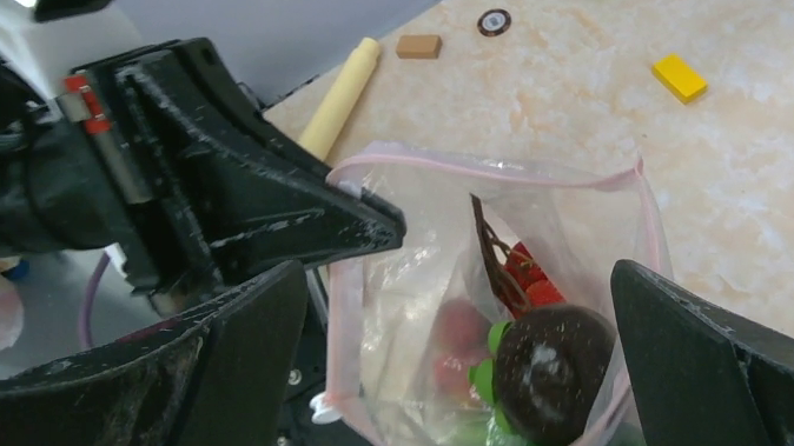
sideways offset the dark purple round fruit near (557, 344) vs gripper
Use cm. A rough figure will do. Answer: right by 4 cm
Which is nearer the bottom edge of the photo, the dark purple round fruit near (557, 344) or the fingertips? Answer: the dark purple round fruit near (557, 344)
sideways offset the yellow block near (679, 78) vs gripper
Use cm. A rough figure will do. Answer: right by 20 cm
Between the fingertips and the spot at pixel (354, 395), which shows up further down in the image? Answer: the spot at pixel (354, 395)
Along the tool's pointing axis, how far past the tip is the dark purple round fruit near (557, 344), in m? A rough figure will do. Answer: 0.01 m
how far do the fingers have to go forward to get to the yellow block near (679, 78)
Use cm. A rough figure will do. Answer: 32 cm
